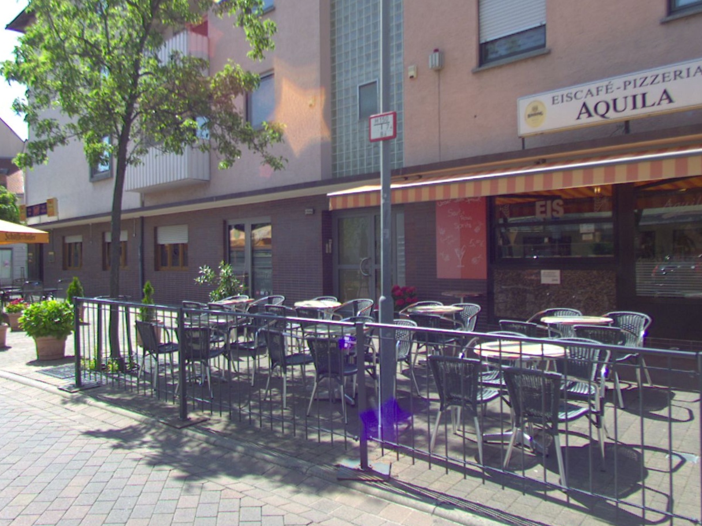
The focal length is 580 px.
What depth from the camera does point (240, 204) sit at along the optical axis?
14639 millimetres

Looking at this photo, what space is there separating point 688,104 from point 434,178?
3.62m

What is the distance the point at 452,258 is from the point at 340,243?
319cm

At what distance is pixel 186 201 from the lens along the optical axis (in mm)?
14955

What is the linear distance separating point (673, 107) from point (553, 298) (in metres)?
3.16

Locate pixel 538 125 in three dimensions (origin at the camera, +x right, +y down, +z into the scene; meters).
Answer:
(2.80, -2.01, 8.89)

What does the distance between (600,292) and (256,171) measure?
27.8 feet

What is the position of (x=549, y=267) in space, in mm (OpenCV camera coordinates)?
(3138, 67, 9492)

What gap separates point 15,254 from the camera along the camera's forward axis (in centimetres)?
3443

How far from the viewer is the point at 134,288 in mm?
18429

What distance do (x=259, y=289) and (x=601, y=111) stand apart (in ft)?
28.8

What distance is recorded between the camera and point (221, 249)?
15219 mm

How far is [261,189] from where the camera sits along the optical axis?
42.3 ft

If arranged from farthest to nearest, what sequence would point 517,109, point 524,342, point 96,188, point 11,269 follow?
point 11,269, point 96,188, point 517,109, point 524,342

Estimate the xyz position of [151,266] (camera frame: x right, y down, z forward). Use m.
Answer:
(-6.30, 0.11, 17.73)

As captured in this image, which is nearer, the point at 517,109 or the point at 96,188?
the point at 517,109

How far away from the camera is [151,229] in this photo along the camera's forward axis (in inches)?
699

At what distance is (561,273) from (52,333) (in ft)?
25.4

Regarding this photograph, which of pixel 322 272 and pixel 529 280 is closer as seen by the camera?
pixel 529 280

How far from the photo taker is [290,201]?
531 inches

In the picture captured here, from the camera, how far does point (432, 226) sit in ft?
35.8

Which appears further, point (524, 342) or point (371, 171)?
point (371, 171)

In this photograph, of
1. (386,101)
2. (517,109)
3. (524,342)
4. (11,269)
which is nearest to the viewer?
(386,101)
